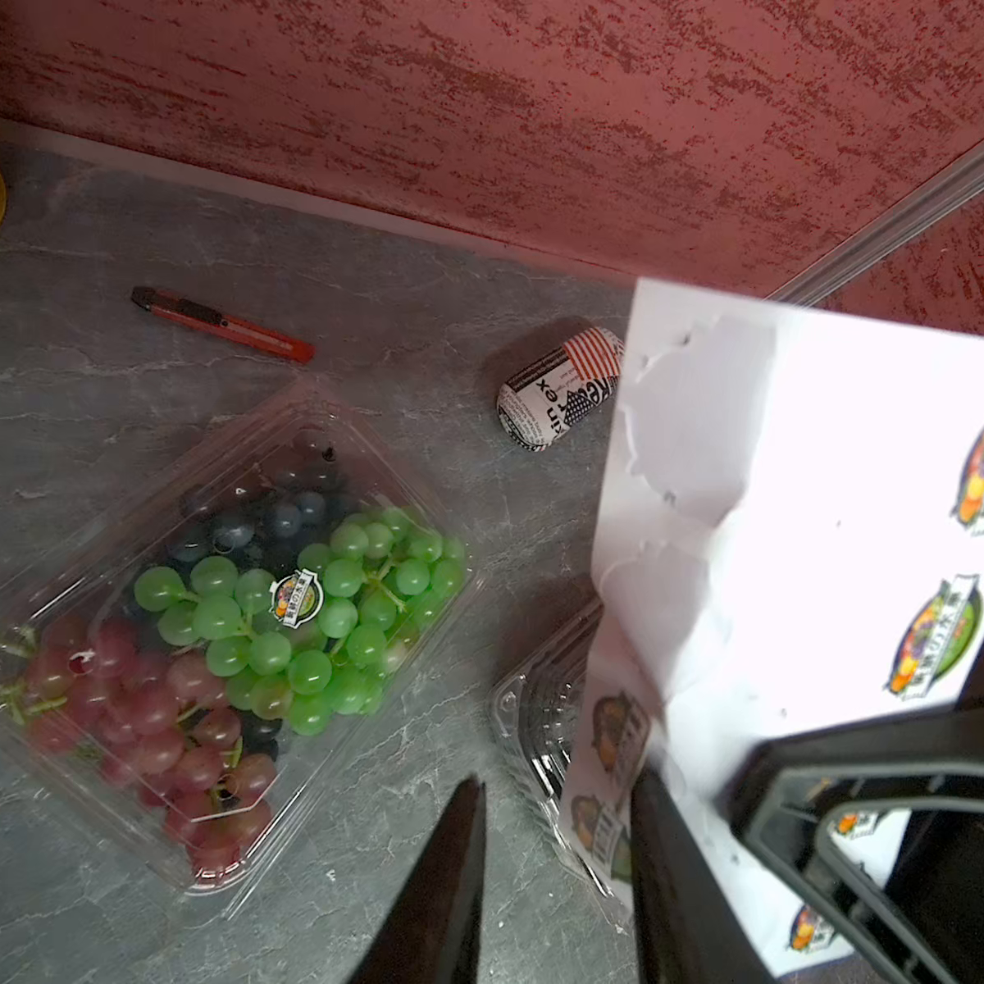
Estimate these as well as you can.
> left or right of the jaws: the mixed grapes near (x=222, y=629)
My answer: left.
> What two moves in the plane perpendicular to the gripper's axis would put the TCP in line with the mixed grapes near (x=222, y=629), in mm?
The gripper should go 151 mm to the left and 76 mm down.
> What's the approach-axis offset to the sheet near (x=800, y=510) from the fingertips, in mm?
It's 6 mm.
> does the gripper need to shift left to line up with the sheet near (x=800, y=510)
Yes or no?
No
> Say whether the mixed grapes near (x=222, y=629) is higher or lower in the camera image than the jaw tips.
In the camera image, the mixed grapes near (x=222, y=629) appears higher than the jaw tips.
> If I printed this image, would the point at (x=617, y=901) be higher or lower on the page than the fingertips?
In the image, the point at (x=617, y=901) appears lower than the fingertips.
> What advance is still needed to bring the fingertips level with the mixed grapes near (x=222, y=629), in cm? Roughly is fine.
13 cm along the approach axis.
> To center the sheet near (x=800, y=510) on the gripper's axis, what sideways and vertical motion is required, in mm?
The in-plane displacement from the gripper axis to the sheet near (x=800, y=510) amounts to 34 mm to the right and 50 mm up.
